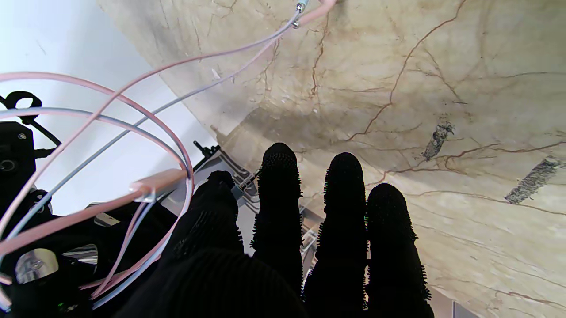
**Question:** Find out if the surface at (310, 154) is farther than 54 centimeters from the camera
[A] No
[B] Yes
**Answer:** A

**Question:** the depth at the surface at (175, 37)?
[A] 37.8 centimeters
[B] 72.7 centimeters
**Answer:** A

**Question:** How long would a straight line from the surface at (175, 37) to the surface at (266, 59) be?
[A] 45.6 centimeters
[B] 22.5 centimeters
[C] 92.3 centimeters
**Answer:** B

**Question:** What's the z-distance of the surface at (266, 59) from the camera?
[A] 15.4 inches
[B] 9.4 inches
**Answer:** B

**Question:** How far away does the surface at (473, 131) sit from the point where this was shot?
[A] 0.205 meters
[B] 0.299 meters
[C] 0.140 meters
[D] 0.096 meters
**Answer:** C

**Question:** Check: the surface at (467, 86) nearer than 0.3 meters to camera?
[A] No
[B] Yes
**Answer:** B

